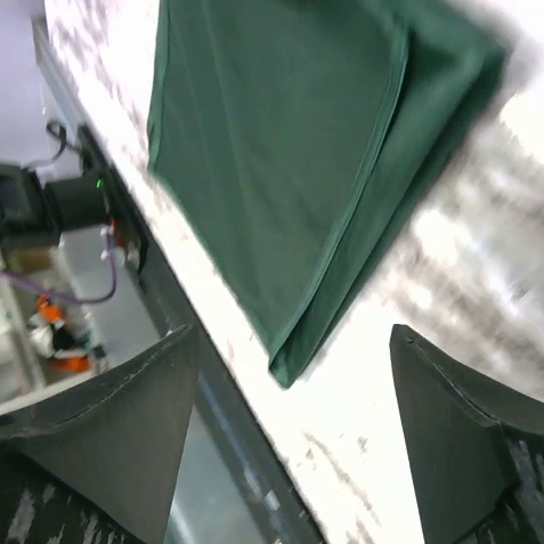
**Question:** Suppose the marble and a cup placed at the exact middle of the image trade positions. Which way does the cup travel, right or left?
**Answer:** Right.

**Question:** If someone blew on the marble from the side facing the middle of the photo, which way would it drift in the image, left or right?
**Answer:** Right.

